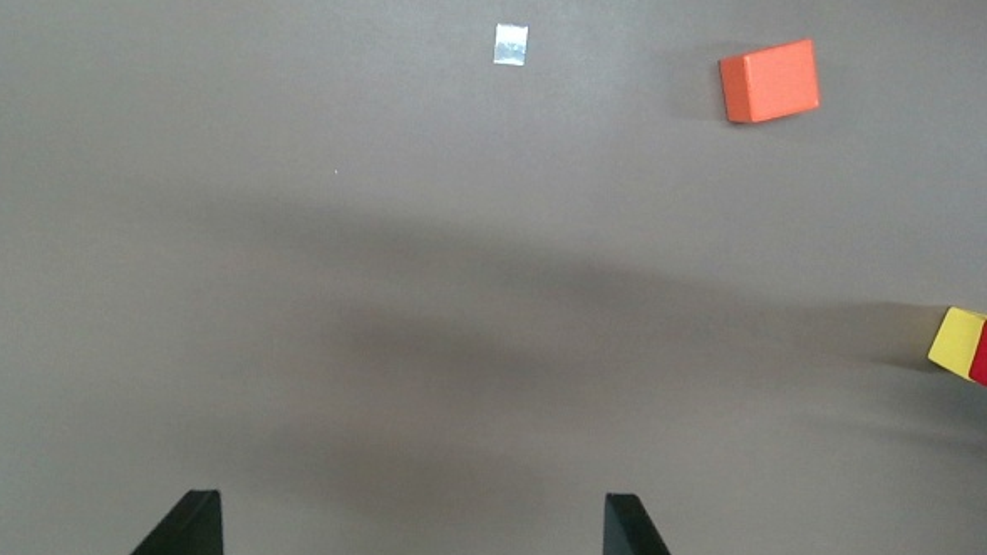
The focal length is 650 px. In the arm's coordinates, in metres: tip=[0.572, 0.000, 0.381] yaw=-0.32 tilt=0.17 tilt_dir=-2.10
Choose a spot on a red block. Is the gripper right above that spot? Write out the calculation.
Red block: at (769, 82)
Where the gripper would land: (459, 221)
Gap right in the image ≈ 0.225 m
Gap up in the image ≈ 0.106 m
Image right, in the arm's axes = (cos(yaw), sin(yaw)) = (cos(-0.32), sin(-0.32)) = (0.949, -0.315)
Image up, in the arm's axes = (-sin(yaw), cos(yaw)) = (0.315, 0.949)
Move = gap right · image right + gap up · image up = 0.225 · (0.949, -0.315) + 0.106 · (0.315, 0.949) = (0.247, 0.030) m
New position = tip + move = (0.572, 0.000) + (0.247, 0.030) = (0.819, 0.030) m
Length of the move = √(0.247² + 0.030²) = 0.249 m
Lined up (within 0.02 m)? 0.249 ≥ 0.02, so no
